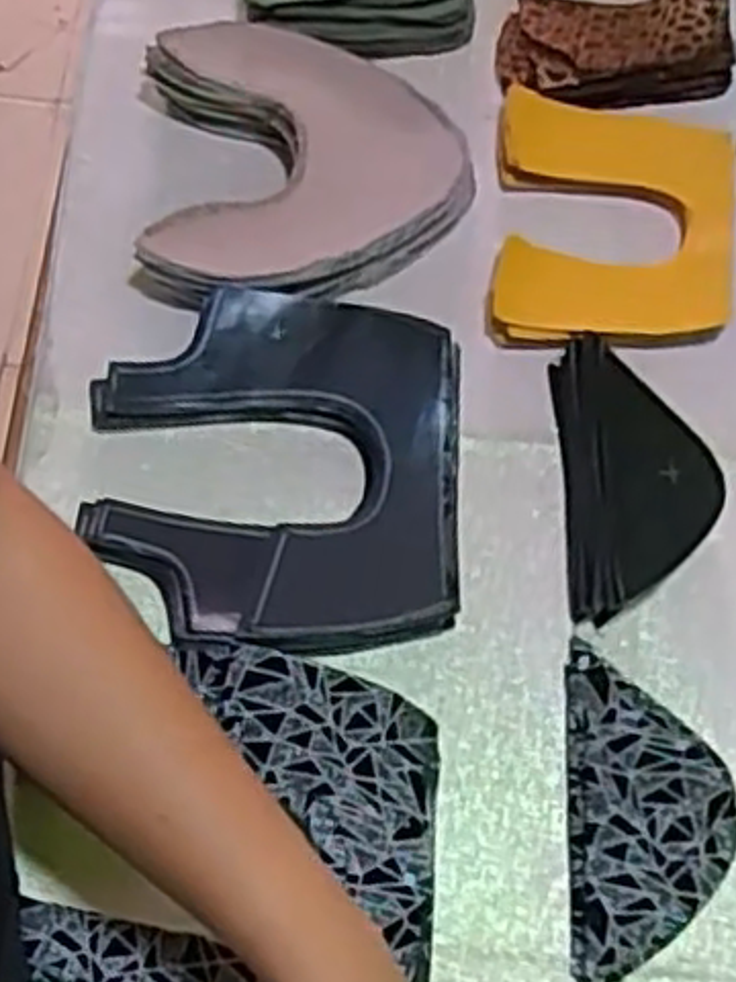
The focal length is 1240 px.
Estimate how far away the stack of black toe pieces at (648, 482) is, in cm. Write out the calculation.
Edge pixels: (586, 336), (610, 621)
Physical size ≈ 14.3 cm
Apparent size = √((610 − 586)² + (621 − 336)²) = 286 px
Distance = focal length × physical size / apparent size = 1240 × 14.3 / 286 = 62.0 cm
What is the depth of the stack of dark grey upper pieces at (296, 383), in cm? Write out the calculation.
Edge pixels: (76, 519), (458, 516)
Physical size ≈ 19.2 cm
Apparent size = √((458 − 76)² + (519 − 516)²) = 382 px
Distance = focal length × physical size / apparent size = 1240 × 19.2 / 382 = 62.3 cm
